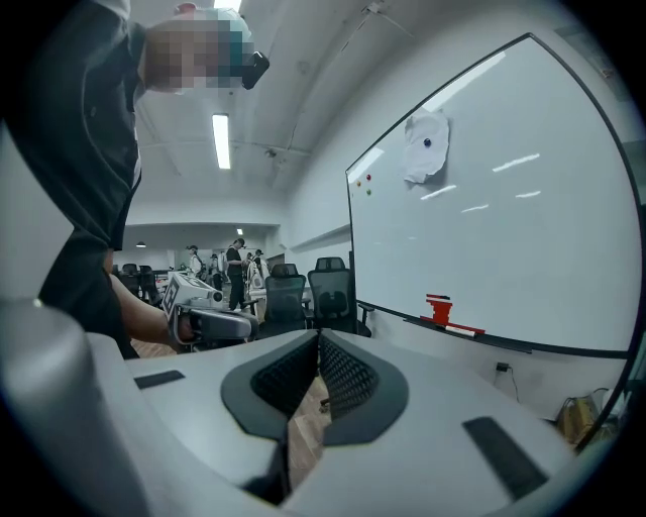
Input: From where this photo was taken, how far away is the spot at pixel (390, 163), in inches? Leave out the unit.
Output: 25.7
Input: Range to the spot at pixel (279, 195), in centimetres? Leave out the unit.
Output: 415.0
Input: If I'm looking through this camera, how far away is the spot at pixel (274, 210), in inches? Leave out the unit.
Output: 163.3
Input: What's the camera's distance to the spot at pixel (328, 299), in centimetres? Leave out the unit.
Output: 175.1
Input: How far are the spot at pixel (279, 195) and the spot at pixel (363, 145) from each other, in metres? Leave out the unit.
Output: 3.259
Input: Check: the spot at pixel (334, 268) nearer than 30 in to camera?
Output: no
